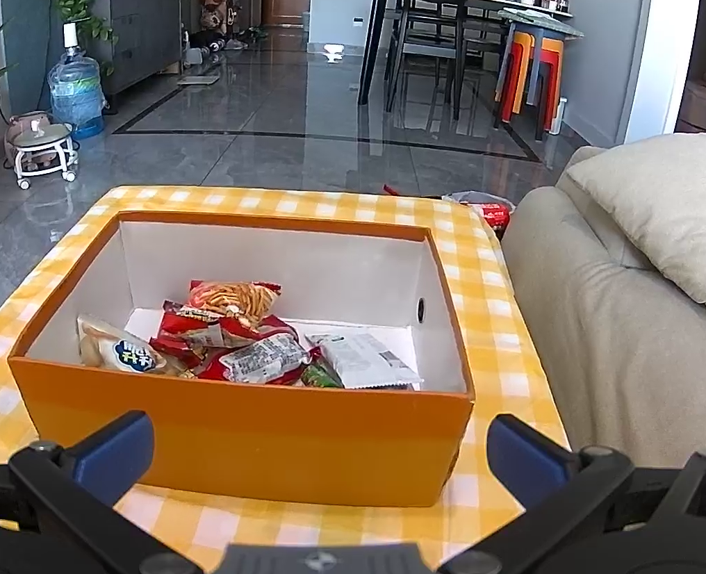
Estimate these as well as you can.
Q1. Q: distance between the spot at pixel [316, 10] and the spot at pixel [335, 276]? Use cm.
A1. about 459 centimetres

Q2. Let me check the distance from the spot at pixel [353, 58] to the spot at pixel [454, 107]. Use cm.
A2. about 178 centimetres

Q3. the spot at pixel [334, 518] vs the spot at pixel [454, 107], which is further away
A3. the spot at pixel [454, 107]

